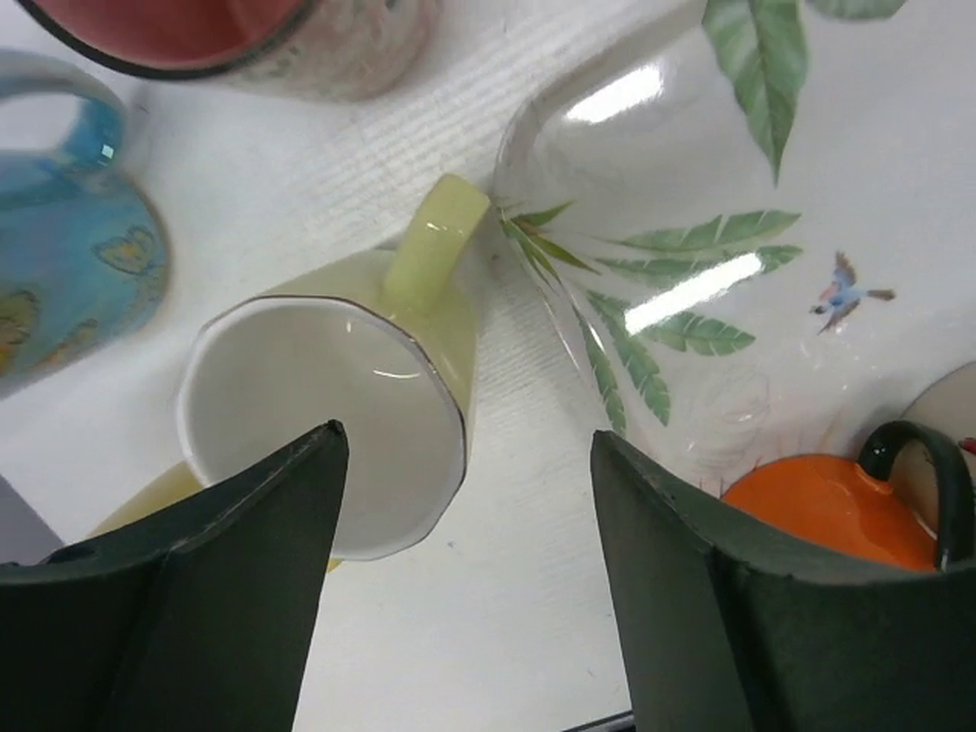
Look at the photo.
If the orange mug @ (831, 502) were removed, would the number of items to the left of the gripper, from the camera's view, go down?
a. no b. yes

a. no

A gripper starting at the camera moves straight at a fixed speed. Which of the yellow handle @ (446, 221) or the orange mug @ (831, 502) takes less time to reach?
a. the yellow handle b. the orange mug

a. the yellow handle

To make 'the orange mug @ (831, 502) is ___ the camera than the yellow handle' false, which would you put in the blank, farther from or closer to?
a. farther from b. closer to

b. closer to

If this photo were cut into a left photo and a right photo, which one, left or right, would the leaf-patterned tray @ (737, 212) mostly fit into?
a. left b. right

b. right

Suppose the orange mug @ (831, 502) gets nudged to the right in the picture; would it end up more centred?
a. no b. yes

a. no

